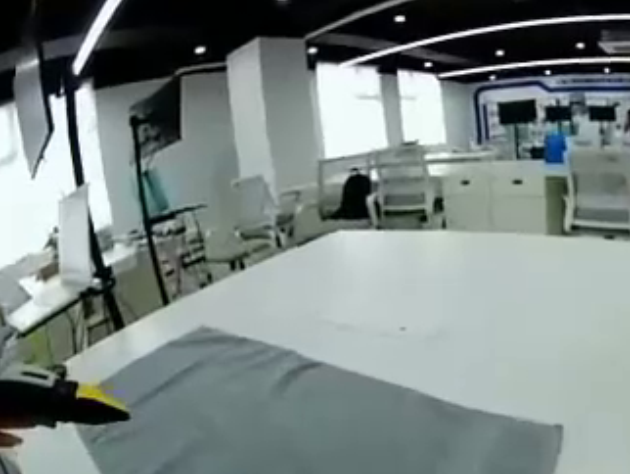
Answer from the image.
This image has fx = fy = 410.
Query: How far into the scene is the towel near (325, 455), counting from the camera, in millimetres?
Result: approximately 377 mm
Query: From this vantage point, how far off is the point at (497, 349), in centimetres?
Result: approximately 49.2 cm
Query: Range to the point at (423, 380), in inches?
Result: approximately 18.4 in
